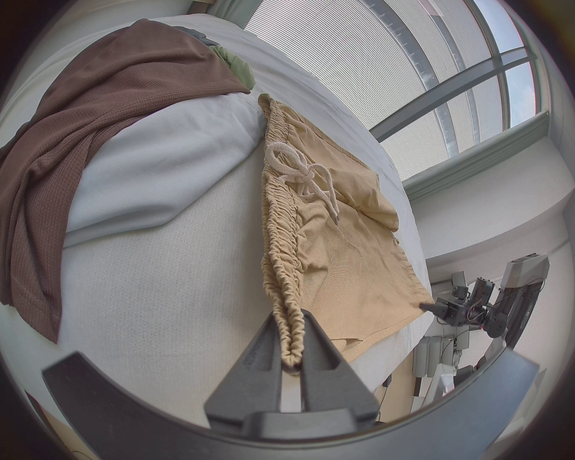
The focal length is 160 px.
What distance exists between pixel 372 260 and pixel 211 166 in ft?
0.98

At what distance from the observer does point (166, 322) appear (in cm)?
8.5

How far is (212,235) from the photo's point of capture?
13.1 cm

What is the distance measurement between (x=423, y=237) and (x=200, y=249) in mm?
2235

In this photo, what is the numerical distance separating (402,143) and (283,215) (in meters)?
1.69

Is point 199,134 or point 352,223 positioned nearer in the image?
point 199,134

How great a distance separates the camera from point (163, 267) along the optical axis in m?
0.10

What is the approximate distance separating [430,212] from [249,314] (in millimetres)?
2278

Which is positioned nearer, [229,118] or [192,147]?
[192,147]

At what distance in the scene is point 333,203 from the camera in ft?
0.65

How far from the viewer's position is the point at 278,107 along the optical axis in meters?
0.19

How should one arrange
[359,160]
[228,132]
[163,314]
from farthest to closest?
[359,160], [228,132], [163,314]

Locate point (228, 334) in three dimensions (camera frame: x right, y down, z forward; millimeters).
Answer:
(-49, 87, 110)

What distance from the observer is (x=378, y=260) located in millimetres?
295

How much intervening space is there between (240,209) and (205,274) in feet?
0.25

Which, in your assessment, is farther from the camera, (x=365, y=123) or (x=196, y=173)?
(x=365, y=123)

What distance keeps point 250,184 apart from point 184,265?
0.11 metres

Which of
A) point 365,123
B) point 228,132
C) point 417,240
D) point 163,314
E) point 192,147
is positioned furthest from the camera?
point 365,123

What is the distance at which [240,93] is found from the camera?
173mm

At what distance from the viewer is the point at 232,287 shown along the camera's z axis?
0.13 m

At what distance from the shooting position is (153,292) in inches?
3.43

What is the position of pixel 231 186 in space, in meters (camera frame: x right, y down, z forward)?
(-0.062, -0.049, 0.161)

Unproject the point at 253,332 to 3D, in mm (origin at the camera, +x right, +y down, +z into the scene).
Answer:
(-31, 91, 122)
